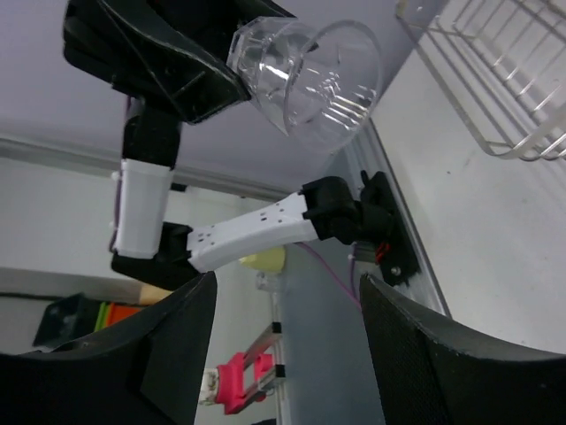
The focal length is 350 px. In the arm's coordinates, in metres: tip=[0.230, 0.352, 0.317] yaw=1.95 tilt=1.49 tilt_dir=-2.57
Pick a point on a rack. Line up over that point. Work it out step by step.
Rack: pixel (493, 53)
Spot straight below the gripper: right of the image
Offset right in the image: about -0.034 m
Offset up in the image: about 0.333 m
Image right, in the arm's axes = (cos(yaw), sin(yaw)) = (cos(1.95), sin(1.95)) = (-0.370, 0.929)
Image up, in the arm's axes = (-sin(yaw), cos(yaw)) = (-0.929, -0.370)
Move = offset right * image right + offset up * image up = -0.034 * (-0.370, 0.929) + 0.333 * (-0.929, -0.370) = (-0.297, -0.155) m
New position = tip + move = (0.230, 0.352) + (-0.297, -0.155) = (-0.067, 0.197) m
Distance to move = sqrt((-0.297)^2 + (-0.155)^2) = 0.335 m
Lined up already (within 0.02 m)? 0.335 >= 0.02, so no
